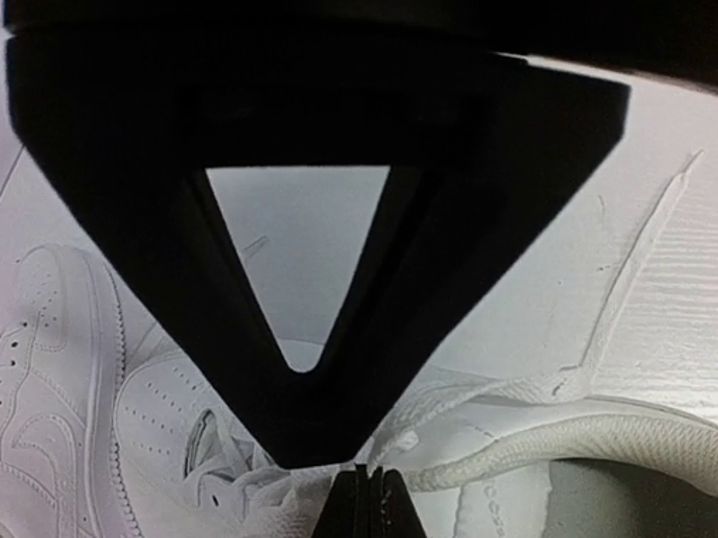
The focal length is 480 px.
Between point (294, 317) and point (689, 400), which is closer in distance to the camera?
point (689, 400)

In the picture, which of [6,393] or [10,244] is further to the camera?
[10,244]

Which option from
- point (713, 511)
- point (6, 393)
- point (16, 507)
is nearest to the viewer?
point (713, 511)

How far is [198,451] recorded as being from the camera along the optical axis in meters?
0.165

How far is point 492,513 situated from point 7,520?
205mm

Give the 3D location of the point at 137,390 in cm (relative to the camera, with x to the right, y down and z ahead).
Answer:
(-10.3, 5.8, 20.5)

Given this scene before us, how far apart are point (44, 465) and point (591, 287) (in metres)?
0.279

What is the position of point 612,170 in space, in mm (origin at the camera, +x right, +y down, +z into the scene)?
(130, -50, 220)

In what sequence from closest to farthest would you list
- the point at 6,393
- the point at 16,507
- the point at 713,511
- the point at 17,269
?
the point at 713,511, the point at 16,507, the point at 6,393, the point at 17,269

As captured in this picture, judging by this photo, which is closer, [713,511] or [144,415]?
[713,511]

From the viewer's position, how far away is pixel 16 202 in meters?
0.410

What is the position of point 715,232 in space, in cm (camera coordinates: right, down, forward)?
(17.4, -1.6, 19.0)

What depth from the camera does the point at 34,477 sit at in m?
0.182

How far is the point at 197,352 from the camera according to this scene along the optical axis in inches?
2.43

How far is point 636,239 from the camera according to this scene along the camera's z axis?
204 mm

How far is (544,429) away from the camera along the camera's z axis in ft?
0.348

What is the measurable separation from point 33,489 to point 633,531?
257 millimetres

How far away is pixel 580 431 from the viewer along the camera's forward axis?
0.108m

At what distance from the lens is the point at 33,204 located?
39.4 centimetres

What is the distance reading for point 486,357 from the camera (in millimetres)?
211

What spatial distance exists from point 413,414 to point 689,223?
17.4cm

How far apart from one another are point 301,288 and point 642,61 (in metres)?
0.235

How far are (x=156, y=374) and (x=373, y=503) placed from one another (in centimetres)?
15.8
